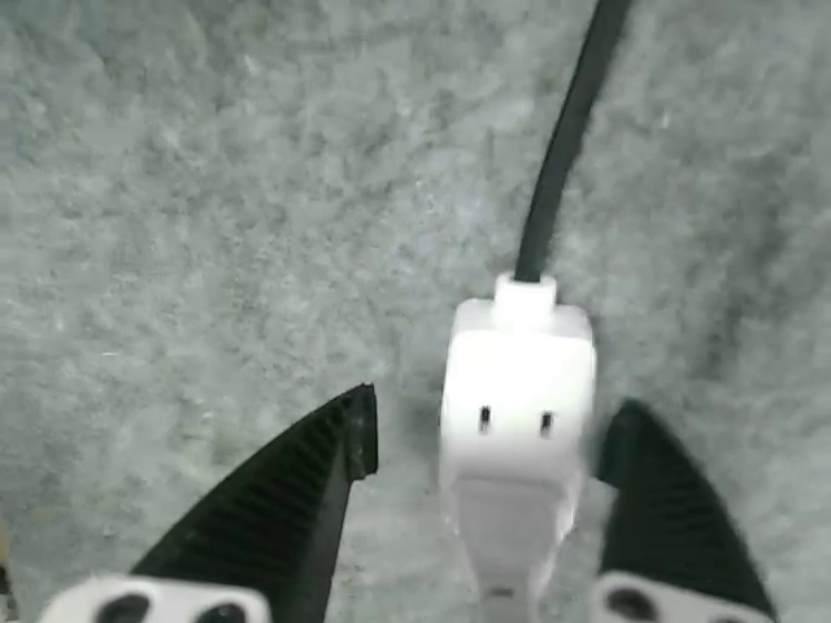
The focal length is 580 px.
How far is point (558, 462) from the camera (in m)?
0.117
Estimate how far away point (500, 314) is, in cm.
11.4
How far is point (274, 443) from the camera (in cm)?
10.8
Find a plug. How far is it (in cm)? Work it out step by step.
Pixel: (517, 401)
Edge pixels: (440, 443), (581, 455)
Span in pixels = √((581 − 440)² + (455 − 443)²) = 142 px
True span ≈ 2.8 cm
Distance from the camera = focal length × true span / span in pixels = 580 × 2.8 / 142 = 11.4 cm
